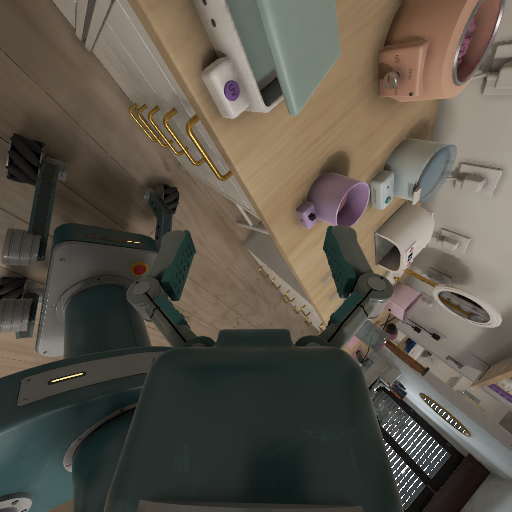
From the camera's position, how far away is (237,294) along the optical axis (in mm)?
1682

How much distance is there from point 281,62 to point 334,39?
0.341 feet

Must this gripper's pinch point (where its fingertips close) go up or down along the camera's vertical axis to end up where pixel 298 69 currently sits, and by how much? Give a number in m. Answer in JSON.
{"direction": "up", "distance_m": 0.158}

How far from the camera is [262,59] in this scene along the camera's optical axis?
0.263 m

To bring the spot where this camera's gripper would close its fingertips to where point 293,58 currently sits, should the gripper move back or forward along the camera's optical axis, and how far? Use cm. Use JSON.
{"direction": "forward", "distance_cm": 7.3}

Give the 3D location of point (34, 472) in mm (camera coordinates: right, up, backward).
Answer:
(-309, -303, -312)

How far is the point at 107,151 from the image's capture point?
0.843m

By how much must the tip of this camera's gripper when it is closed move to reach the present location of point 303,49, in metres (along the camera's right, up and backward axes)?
(0.041, 0.175, -0.080)

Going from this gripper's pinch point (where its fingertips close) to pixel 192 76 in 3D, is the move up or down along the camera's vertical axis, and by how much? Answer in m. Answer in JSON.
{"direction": "up", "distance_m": 0.182}

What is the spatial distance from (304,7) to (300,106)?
0.233 feet

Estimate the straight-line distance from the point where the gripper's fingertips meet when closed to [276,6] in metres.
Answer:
0.181

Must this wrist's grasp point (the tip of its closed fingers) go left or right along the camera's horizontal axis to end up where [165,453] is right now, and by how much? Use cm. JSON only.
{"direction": "left", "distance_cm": 1.9}

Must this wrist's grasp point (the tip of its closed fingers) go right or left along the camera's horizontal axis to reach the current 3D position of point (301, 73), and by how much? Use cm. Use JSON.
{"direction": "right", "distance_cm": 4.1}

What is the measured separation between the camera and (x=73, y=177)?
0.825 metres

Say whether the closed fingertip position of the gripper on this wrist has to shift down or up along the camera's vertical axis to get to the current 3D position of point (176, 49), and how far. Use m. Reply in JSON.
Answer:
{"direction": "up", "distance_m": 0.194}

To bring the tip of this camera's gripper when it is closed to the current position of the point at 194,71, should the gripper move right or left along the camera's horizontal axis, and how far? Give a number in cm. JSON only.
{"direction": "left", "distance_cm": 6.6}

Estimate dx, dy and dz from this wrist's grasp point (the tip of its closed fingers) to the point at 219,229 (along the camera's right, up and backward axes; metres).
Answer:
(-0.214, 0.145, -1.182)

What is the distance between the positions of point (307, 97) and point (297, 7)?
0.062m

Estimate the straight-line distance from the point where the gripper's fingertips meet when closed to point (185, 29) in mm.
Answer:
242

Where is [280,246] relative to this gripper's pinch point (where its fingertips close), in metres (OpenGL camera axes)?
(0.050, 0.010, -0.344)
